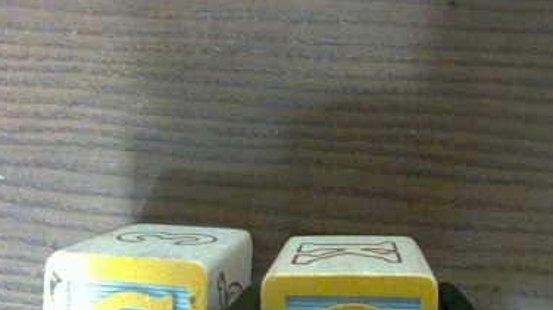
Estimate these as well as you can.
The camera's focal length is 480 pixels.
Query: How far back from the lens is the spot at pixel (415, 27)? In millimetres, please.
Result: I'd say 104 millimetres.
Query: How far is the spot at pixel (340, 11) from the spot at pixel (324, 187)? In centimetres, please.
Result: Close to 4.1 centimetres.
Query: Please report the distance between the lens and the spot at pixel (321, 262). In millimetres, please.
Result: About 84 millimetres from the camera.
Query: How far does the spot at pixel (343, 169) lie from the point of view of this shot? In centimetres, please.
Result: The camera is 10.9 centimetres from the spot at pixel (343, 169).
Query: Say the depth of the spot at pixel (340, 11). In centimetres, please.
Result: 10.8 centimetres, roughly.
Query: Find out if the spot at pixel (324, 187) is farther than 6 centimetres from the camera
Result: yes
